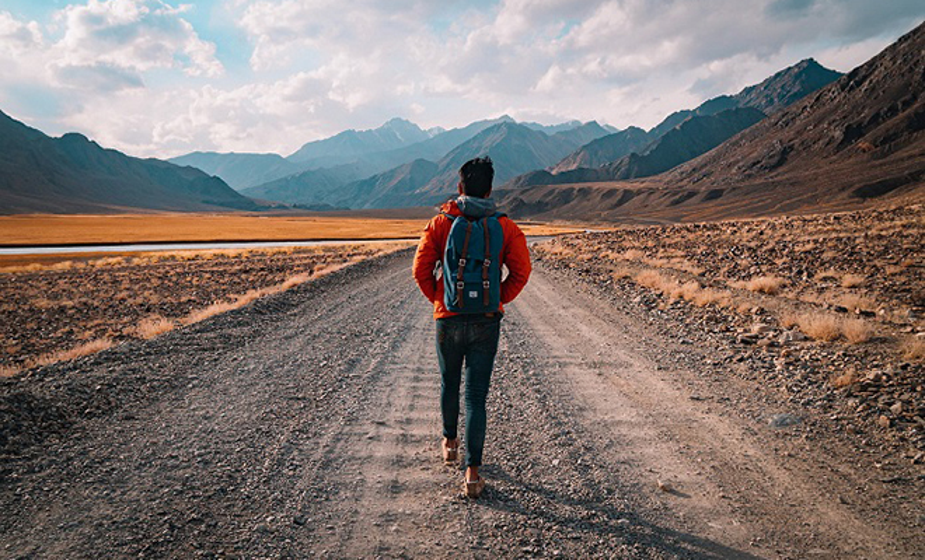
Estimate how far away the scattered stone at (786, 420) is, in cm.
508.6
